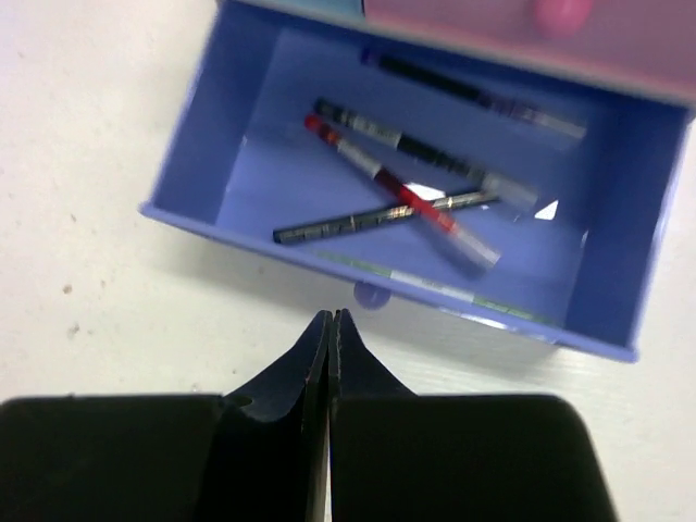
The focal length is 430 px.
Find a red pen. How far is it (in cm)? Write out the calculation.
Pixel: (462, 238)
Edge pixels: (307, 115), (494, 264)
Size in pixels = √((494 − 307)² + (264 − 115)²) = 239 px
Real size ≈ 14.5 cm
Distance = focal length × real size / size in pixels = 430 × 14.5 / 239 = 26.1 cm
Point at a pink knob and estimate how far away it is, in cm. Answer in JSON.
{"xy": [559, 16], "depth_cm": 14.4}
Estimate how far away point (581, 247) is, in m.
0.247
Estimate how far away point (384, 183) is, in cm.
25.6
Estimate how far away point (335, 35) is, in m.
0.272
